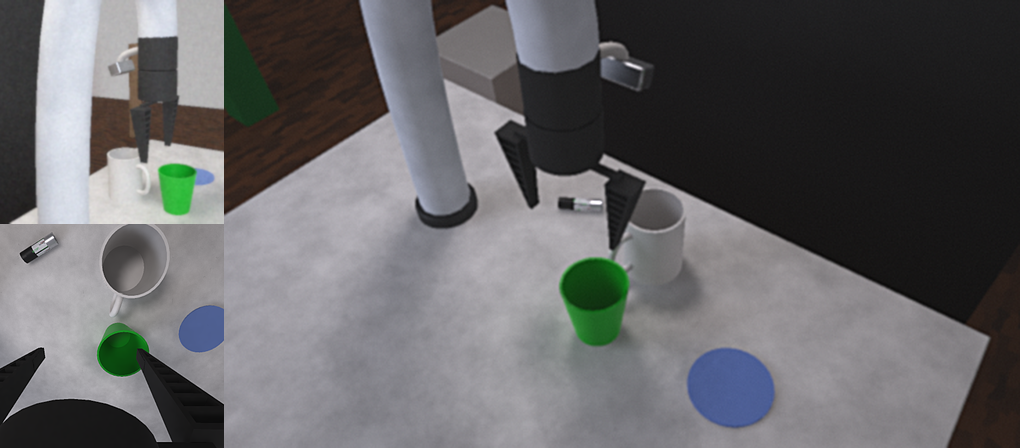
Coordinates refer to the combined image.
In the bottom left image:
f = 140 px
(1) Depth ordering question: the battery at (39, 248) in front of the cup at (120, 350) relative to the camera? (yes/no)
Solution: yes
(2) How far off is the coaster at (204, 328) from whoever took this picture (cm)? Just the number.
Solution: 31.4
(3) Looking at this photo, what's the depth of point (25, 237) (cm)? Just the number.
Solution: 24.2
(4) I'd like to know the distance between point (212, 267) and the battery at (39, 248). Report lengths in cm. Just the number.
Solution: 30.2
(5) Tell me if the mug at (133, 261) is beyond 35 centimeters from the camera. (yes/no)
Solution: no
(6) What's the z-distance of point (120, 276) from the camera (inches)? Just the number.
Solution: 10.6
